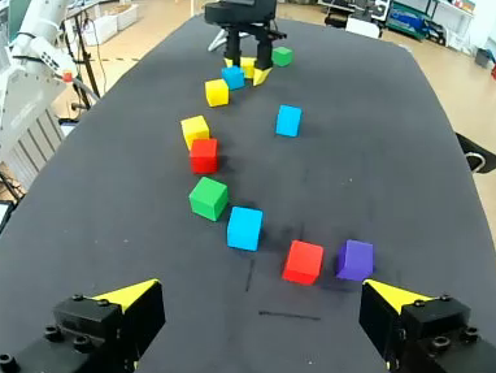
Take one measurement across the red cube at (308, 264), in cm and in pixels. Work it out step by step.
True size: about 3.1 cm
Endpoints: (286, 259), (321, 267)
Size in pixels = sqrt((321 - 286)^2 + (267 - 259)^2) = 36 px
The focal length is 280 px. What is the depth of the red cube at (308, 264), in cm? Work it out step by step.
Depth = focal length * true size / size in pixels = 280 * 3.1 / 36 = 24.1 cm
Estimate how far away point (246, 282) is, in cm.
25.0
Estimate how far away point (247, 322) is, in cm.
22.6
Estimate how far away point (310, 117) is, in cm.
41.3
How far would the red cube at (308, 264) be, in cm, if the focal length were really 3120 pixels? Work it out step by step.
Depth = focal length * true size / size in pixels = 3120 * 3.1 / 36 = 268.7 cm
